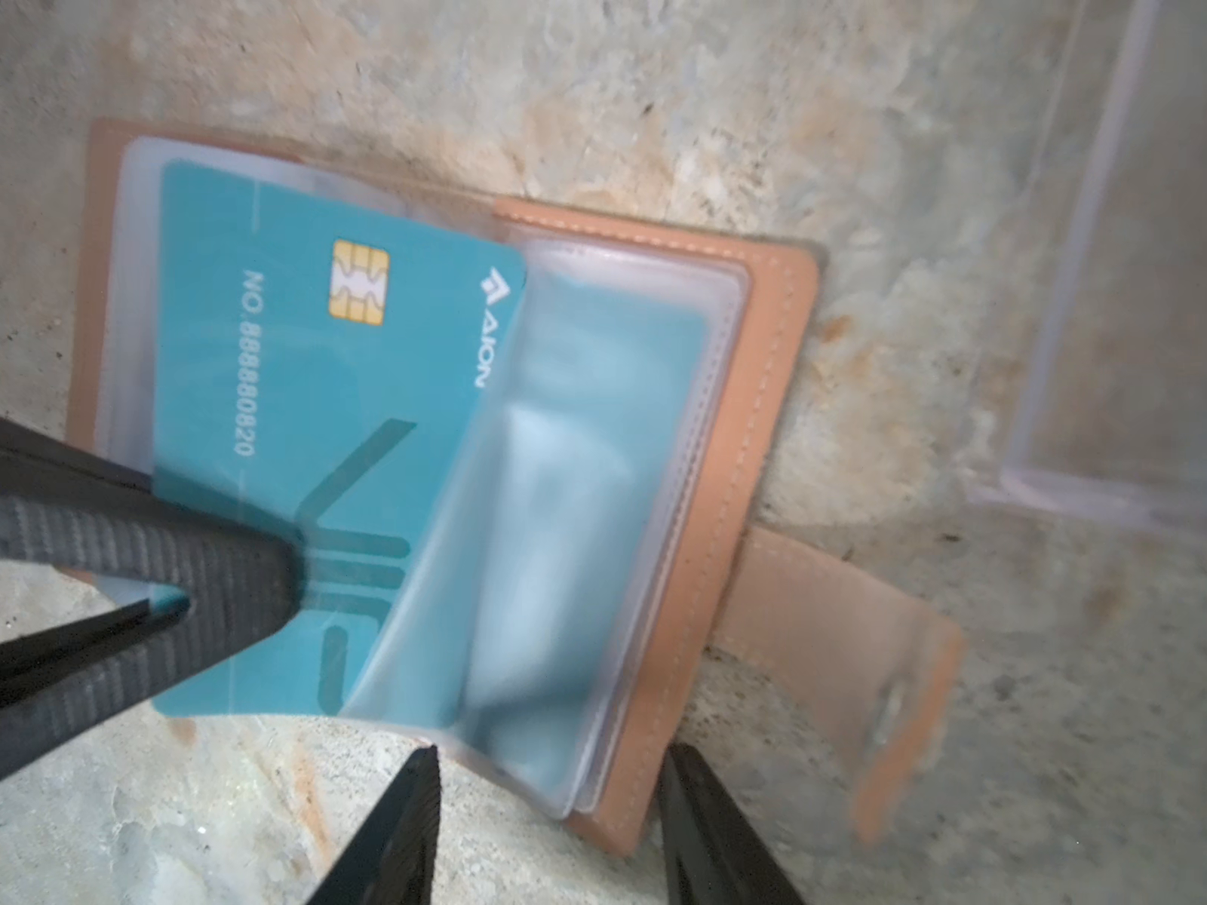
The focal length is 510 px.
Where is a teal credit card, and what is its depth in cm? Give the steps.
Location: (336, 315)
Edges: (329, 714), (344, 204)
Span in the image = √((344 − 329)² + (714 − 204)²) = 510 px
Real span ≈ 9.0 cm
Depth = focal length × real span ÷ span in the image = 510 × 9.0 ÷ 510 = 9.0 cm
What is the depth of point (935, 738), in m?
0.086
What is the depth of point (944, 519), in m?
0.083
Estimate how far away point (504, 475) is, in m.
0.098
